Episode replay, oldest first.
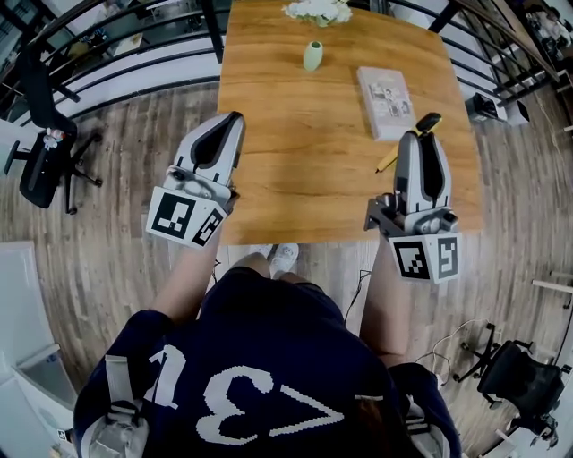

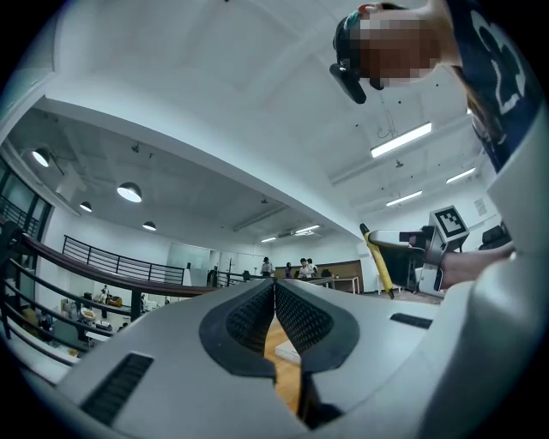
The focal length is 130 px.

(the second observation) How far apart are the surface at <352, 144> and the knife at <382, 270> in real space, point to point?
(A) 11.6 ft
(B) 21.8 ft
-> (A) 11.6 ft
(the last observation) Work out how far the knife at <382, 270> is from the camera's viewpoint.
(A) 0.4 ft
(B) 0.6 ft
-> (B) 0.6 ft
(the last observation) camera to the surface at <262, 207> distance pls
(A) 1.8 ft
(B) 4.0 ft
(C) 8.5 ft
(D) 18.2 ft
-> (D) 18.2 ft
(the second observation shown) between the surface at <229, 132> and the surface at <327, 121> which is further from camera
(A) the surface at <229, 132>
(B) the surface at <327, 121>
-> (B) the surface at <327, 121>
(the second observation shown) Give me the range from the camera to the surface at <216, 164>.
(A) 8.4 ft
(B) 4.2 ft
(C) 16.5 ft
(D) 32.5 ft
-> (B) 4.2 ft
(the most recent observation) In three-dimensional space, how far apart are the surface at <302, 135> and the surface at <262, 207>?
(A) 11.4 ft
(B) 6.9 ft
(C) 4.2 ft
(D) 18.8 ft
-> (A) 11.4 ft
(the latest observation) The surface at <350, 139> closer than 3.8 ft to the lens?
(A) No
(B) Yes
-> (A) No
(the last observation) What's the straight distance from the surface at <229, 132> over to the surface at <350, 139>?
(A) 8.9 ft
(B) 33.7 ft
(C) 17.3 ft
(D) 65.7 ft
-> (A) 8.9 ft
